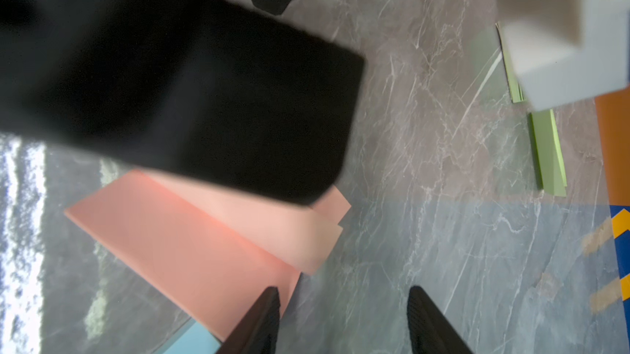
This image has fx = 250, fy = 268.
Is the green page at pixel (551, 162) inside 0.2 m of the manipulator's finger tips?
No.

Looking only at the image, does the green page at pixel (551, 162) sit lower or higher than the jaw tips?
Higher.

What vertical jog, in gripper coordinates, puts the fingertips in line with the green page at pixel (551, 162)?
Down: 0.024 m.

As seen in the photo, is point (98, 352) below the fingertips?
Yes.

